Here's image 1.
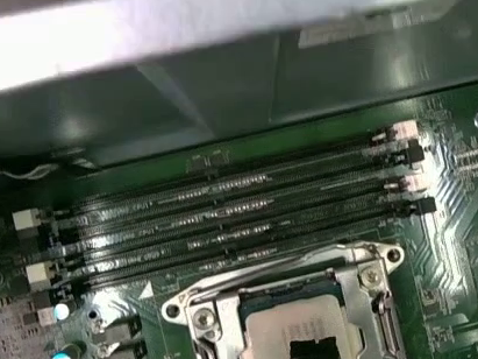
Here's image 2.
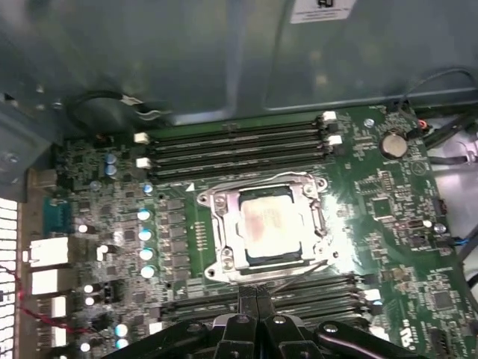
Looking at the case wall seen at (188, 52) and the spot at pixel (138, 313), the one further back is the spot at pixel (138, 313).
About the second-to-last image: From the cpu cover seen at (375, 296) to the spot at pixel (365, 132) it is 6.8 cm.
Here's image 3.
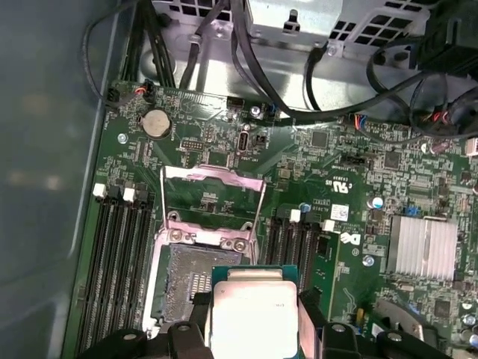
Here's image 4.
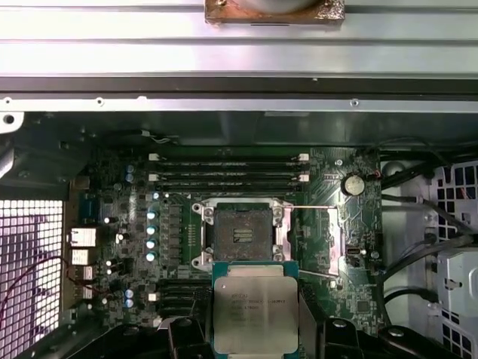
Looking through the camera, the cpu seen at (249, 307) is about 15.0 cm away.
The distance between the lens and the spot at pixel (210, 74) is 33.1 cm.
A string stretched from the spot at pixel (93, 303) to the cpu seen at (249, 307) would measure 21.5 cm.
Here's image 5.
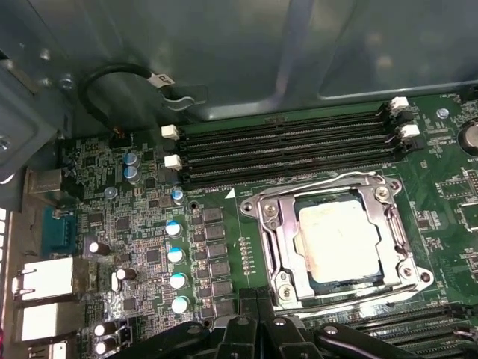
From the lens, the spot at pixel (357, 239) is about 16.8 cm away.
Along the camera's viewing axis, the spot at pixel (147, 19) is 12.5 cm out.
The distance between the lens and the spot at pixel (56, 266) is 13.9 cm.
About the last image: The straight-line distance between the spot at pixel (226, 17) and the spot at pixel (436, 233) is 16.9 cm.
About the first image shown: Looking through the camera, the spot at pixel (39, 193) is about 19.5 cm away.
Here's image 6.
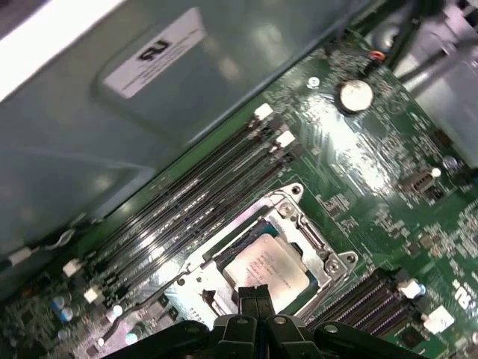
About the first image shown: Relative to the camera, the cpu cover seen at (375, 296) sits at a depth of 18.4 cm.
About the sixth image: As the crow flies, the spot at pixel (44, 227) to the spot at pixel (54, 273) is 6.7 cm.
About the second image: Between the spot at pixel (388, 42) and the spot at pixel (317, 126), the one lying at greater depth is the spot at pixel (317, 126).
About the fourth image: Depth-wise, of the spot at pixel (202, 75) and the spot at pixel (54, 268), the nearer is the spot at pixel (54, 268).
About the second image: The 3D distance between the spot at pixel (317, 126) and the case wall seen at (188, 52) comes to 12.3 cm.
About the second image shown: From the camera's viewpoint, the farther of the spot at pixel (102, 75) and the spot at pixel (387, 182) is the spot at pixel (387, 182).
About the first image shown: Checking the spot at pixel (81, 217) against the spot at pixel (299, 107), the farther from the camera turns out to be the spot at pixel (81, 217).
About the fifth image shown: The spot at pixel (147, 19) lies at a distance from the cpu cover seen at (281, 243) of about 12.9 cm.
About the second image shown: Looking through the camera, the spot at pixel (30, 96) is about 16.7 cm away.
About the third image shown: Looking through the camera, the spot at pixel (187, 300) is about 21.1 cm away.
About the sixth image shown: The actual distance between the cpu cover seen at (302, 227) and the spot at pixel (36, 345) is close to 18.7 cm.
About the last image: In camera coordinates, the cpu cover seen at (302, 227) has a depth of 18.4 cm.
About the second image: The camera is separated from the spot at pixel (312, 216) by 22.5 cm.
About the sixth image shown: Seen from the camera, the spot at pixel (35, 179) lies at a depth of 9.6 cm.
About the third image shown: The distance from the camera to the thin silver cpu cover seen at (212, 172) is 21.9 cm.
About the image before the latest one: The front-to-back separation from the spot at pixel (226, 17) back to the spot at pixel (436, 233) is 4.8 cm.
